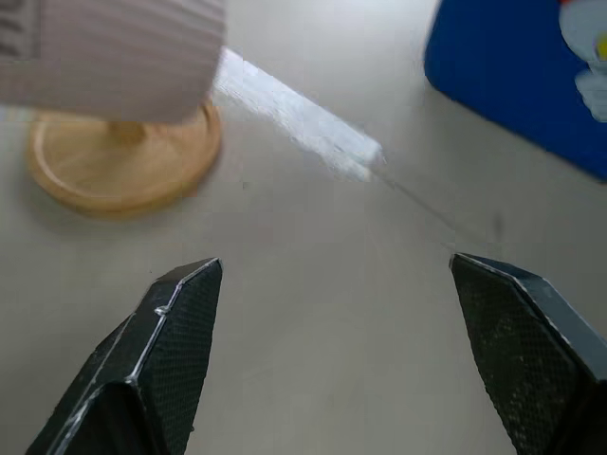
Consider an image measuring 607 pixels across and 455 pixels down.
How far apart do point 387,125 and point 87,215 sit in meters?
0.207

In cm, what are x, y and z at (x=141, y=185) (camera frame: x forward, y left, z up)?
(22.5, 9.5, 2.5)

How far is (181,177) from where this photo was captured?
23.1cm

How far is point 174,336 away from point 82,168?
19.4cm

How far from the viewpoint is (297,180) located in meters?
0.244

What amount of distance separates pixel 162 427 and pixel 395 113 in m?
0.266

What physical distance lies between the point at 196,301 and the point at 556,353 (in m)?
0.067

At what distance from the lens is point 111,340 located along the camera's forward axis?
0.210 feet

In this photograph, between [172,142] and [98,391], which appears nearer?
[98,391]

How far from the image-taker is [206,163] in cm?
24.0

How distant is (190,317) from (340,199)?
0.174m

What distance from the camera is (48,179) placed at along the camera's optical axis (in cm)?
21.3

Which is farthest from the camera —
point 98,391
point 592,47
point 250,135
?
point 250,135

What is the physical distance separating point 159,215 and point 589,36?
251 mm

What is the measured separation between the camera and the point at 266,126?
0.868 ft

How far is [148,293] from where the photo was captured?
0.252 ft

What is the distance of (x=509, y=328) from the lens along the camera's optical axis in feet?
0.236

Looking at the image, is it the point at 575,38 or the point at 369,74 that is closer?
the point at 575,38

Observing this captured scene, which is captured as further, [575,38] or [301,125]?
[301,125]

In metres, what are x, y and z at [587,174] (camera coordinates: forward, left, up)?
(0.257, -0.201, 0.036)

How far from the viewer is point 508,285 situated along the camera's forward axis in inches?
2.86

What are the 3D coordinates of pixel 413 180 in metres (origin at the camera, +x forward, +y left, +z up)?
(0.249, -0.077, 0.031)

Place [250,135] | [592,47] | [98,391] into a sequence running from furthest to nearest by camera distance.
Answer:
[250,135] > [592,47] > [98,391]
